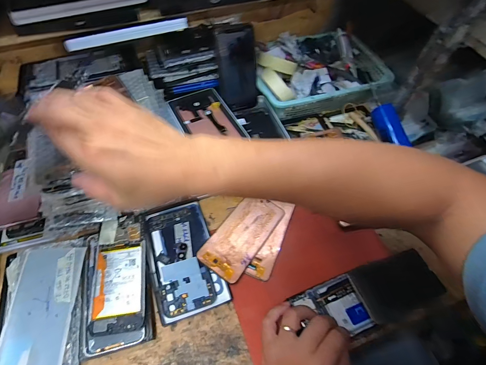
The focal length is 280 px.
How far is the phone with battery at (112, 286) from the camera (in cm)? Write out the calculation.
Edge pixels: (116, 217), (116, 351)
Physical size across the line of sight ≈ 19.0 cm
Size in pixels = 351 − 217 = 134 px
Distance = focal length × physical size ÷ size in pixels = 280 × 19.0 ÷ 134 = 39.7 cm
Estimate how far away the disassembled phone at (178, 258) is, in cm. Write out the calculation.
Edge pixels: (162, 210), (198, 313)
Physical size across the line of sight ≈ 16.9 cm
Size in pixels = √((198 − 162)² + (313 − 210)²) = 109 px
Distance = focal length × physical size ÷ size in pixels = 280 × 16.9 ÷ 109 = 43.4 cm
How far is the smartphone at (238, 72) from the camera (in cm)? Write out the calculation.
Edge pixels: (233, 24), (241, 109)
Physical size across the line of sight ≈ 15.9 cm
Size in pixels = √((241 − 233)² + (109 − 24)²) = 85 px
Distance = focal length × physical size ÷ size in pixels = 280 × 15.9 ÷ 85 = 52.4 cm
